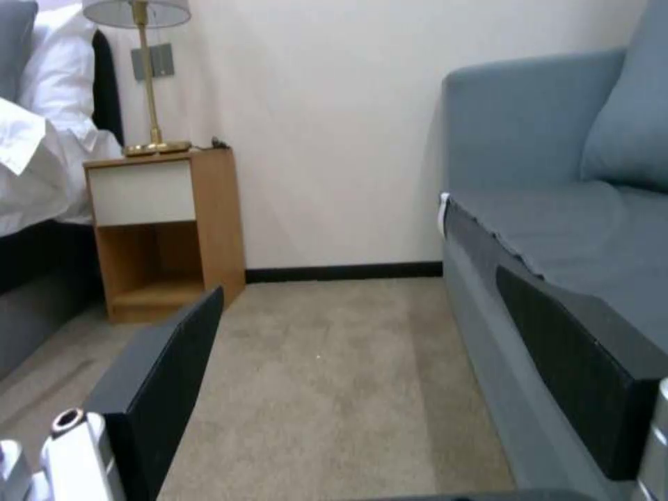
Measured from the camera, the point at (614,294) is 0.33 m away.
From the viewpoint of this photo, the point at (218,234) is 1.22 m away.
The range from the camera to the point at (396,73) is 1.24 m.
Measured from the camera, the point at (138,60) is 1.36 m away.
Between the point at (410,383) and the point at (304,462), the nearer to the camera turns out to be the point at (304,462).
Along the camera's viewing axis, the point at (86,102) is 1.27 m out.
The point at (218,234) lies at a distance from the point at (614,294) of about 1.13 m.
